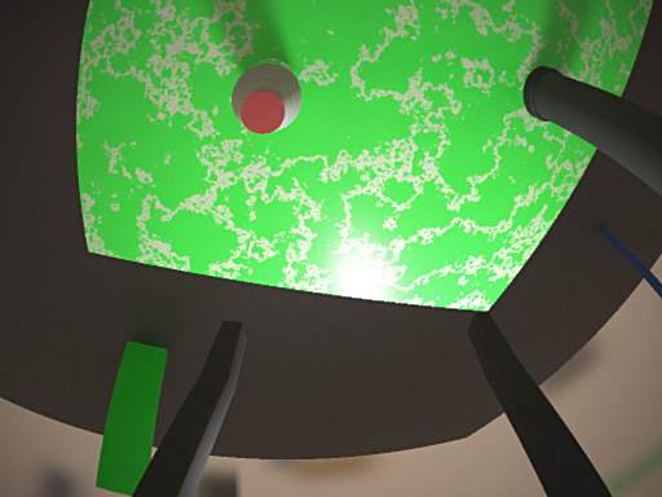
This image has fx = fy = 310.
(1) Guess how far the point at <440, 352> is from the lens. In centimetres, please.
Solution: 220.9
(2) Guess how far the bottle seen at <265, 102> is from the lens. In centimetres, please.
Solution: 18.3
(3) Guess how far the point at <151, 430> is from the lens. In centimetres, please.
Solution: 128.3
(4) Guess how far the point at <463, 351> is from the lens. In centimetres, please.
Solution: 227.8
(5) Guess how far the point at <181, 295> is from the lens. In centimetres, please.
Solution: 146.6
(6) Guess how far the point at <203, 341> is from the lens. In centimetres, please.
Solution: 171.6
